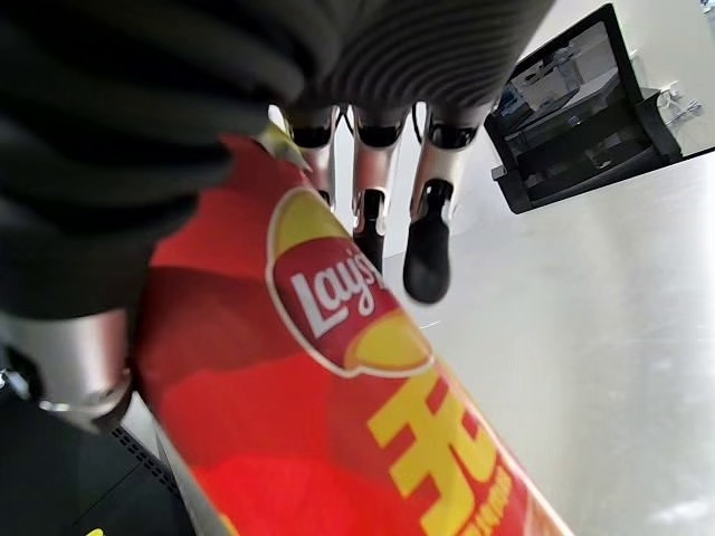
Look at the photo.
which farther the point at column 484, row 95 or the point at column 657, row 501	point at column 657, row 501
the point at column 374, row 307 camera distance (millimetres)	83
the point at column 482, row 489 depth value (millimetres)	76
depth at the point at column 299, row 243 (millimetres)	80
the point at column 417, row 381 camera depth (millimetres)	79
